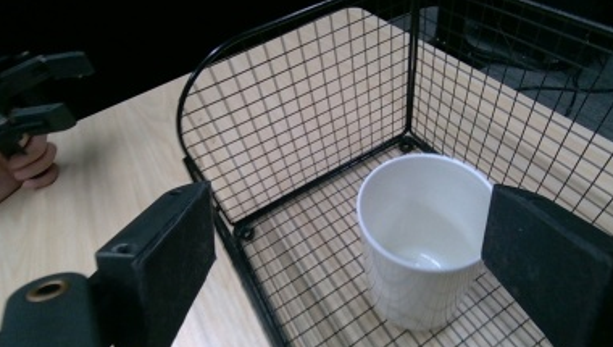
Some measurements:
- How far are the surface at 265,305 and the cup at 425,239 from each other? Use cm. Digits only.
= 13.0
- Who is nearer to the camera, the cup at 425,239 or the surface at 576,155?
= cup at 425,239
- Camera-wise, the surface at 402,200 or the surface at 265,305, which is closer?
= surface at 402,200
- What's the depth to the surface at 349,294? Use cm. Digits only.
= 26.5
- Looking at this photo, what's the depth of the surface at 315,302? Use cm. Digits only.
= 26.5
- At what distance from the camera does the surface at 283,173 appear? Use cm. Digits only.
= 36.3
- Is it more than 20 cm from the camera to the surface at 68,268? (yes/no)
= yes
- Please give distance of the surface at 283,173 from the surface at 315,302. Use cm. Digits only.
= 14.2
